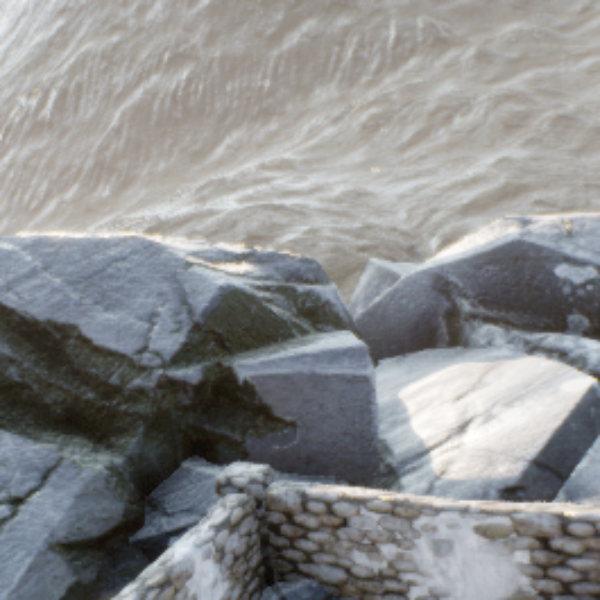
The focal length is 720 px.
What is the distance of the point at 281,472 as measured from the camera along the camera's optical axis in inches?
490

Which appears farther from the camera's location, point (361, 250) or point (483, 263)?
point (361, 250)

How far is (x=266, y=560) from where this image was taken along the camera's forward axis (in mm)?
10173

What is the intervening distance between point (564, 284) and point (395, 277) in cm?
539

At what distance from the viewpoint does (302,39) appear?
81.8 m

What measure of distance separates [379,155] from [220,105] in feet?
89.1

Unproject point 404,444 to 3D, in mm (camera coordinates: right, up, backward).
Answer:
(1778, -2623, -13166)

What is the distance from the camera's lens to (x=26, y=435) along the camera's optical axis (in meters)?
11.7

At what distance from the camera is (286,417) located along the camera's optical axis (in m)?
12.4

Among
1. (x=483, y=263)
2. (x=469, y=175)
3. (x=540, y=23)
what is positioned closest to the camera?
(x=483, y=263)

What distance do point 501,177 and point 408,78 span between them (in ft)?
103

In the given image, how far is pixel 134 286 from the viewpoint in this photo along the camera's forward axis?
14.1 meters

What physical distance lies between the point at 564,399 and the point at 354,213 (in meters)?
30.4

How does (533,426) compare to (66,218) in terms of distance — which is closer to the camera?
(533,426)

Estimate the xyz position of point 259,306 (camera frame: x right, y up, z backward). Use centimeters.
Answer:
(-93, -17, -1506)

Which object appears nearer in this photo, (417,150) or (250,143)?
(417,150)

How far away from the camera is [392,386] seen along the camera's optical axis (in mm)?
16430

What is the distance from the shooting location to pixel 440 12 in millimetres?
80690

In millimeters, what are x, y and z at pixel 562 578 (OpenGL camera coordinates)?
(3086, -3370, -8990)

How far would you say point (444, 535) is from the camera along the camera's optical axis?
937 centimetres

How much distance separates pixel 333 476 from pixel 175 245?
20.3 feet

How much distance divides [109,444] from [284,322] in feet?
16.5

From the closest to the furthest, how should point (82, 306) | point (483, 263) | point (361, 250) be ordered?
point (82, 306) → point (483, 263) → point (361, 250)
